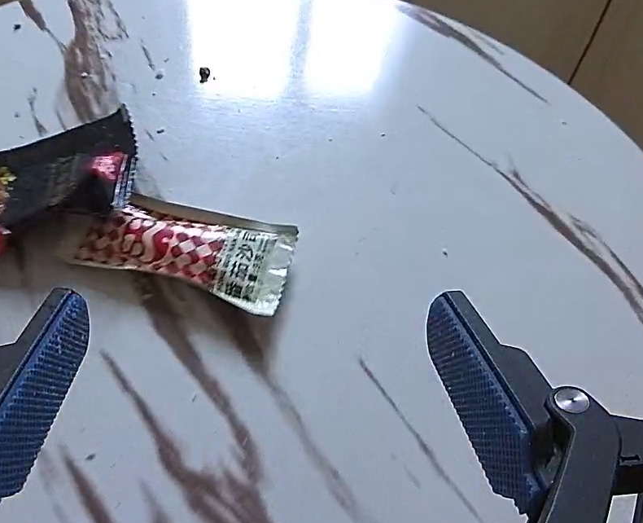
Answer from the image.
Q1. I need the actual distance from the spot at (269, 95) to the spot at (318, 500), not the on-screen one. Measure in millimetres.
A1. 178 millimetres

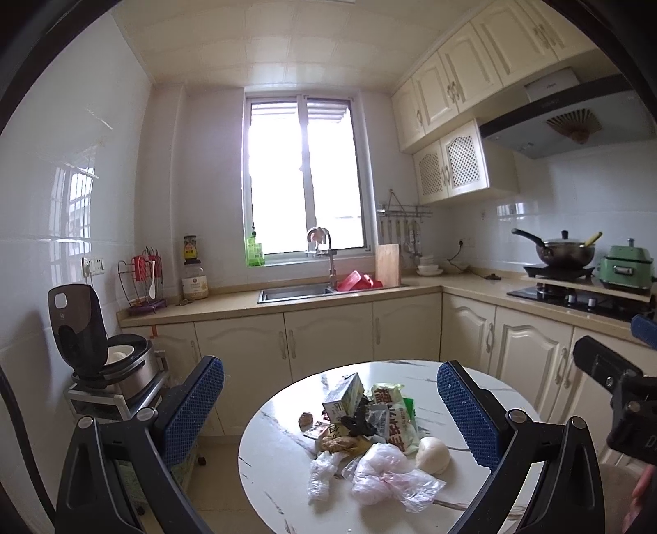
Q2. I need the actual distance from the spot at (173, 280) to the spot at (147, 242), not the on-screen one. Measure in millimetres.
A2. 296 millimetres

